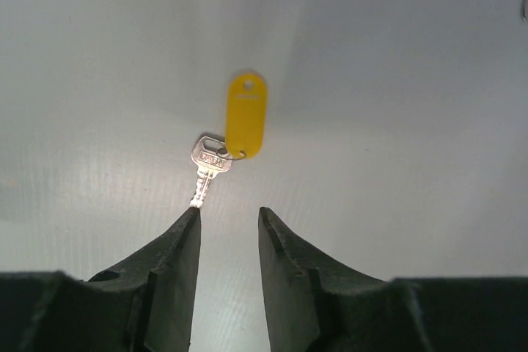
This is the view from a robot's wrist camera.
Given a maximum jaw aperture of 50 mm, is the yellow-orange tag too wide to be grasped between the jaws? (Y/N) N
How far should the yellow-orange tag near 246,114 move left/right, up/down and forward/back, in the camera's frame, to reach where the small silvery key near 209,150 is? 22 mm left; 20 mm down; 10 mm forward
